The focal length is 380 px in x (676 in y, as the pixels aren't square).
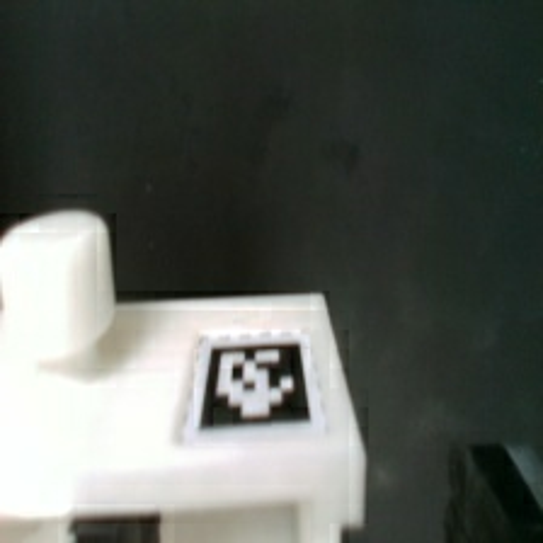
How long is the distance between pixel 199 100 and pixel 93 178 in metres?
0.043

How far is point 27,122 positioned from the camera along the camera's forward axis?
13.6cm

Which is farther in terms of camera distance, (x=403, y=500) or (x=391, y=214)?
(x=403, y=500)

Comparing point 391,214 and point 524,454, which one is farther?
point 524,454

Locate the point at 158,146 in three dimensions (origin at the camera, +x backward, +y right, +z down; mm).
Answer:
(-139, -42, -25)

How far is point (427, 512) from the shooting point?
176 millimetres

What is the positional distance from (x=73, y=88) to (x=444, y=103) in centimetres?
13.2

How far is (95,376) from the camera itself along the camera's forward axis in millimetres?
90

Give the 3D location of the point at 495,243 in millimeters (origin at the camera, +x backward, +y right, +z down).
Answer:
(-151, 87, -5)

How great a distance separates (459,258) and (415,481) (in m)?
0.060

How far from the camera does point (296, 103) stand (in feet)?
0.452

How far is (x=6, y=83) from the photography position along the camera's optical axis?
13.3cm

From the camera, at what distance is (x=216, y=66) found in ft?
0.441

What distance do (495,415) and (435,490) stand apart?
3.2 centimetres

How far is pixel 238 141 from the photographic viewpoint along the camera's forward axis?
140mm

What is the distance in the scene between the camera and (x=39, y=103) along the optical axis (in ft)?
0.441

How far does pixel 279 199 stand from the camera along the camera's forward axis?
14.5 cm

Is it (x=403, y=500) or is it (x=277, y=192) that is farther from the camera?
(x=403, y=500)

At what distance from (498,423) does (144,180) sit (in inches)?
6.23

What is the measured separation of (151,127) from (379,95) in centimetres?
8.2

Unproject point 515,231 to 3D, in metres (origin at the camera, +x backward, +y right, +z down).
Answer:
(-0.150, 0.094, -0.008)
